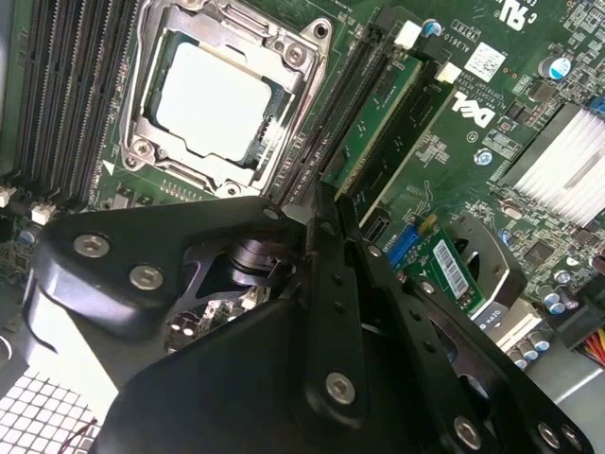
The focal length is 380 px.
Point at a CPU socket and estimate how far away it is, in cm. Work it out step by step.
Location: (225, 84)
Opposite edges: (133, 79), (304, 114)
Span in the image = sqrt((304 - 133)^2 + (114 - 79)^2) = 175 px
True span: about 7.7 cm
Depth = focal length * true span / span in the image = 380 * 7.7 / 175 = 16.7 cm
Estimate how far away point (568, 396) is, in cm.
20.8
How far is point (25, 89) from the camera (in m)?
0.17
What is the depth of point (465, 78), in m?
0.16
